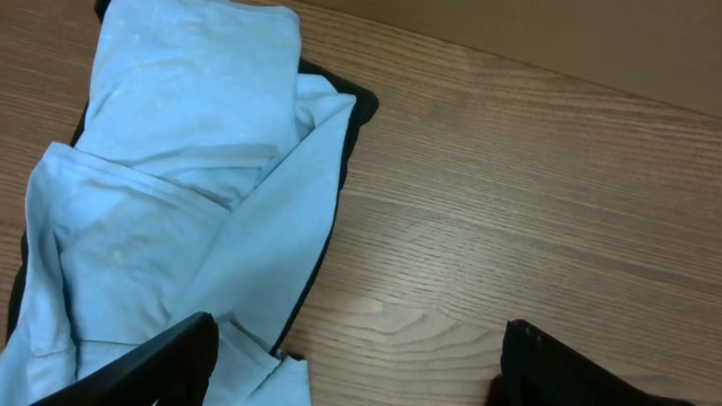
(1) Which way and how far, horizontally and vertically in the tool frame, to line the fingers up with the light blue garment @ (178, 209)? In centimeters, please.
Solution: 14.4 left; 5.8 down
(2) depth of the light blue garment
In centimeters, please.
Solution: 28.7
